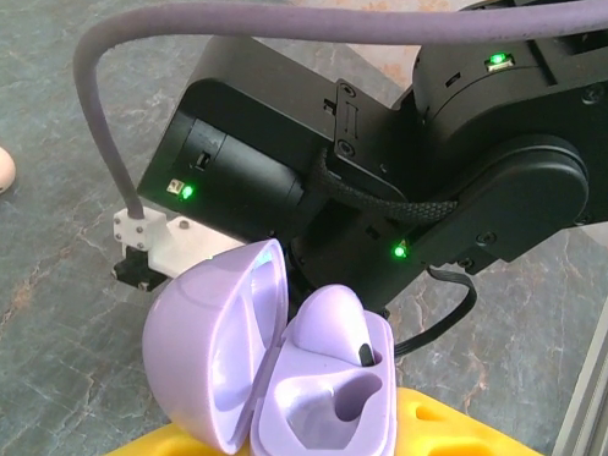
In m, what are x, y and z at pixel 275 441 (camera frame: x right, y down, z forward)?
(-0.004, 0.028, 0.062)

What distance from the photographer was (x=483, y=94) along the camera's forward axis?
139mm

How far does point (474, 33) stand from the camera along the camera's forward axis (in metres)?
0.10

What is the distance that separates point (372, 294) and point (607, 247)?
1.995 ft

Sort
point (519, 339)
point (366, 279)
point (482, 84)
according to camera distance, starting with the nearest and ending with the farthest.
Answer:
point (482, 84) < point (366, 279) < point (519, 339)

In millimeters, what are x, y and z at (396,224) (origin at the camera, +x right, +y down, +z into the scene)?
(34, -1, 175)

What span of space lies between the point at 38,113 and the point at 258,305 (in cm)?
42.4

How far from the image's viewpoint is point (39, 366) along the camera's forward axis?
29.6 centimetres

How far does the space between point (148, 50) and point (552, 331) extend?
1.724 ft

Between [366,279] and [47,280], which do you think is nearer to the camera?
[366,279]

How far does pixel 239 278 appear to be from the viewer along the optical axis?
72 mm

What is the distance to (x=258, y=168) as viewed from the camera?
0.555 ft

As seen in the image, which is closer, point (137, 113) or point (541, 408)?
point (541, 408)

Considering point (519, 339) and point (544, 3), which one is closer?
point (544, 3)

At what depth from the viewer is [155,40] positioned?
0.56 meters

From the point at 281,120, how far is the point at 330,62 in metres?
0.55

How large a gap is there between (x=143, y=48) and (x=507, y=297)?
47.6 cm

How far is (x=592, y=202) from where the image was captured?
0.15 meters

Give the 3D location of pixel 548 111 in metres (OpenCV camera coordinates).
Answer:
(0.068, -0.032, 0.132)

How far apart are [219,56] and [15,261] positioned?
0.26m

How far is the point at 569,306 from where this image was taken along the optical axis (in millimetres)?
512

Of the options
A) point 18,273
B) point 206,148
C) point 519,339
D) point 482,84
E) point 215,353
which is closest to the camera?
point 215,353

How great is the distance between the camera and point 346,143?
0.17 metres
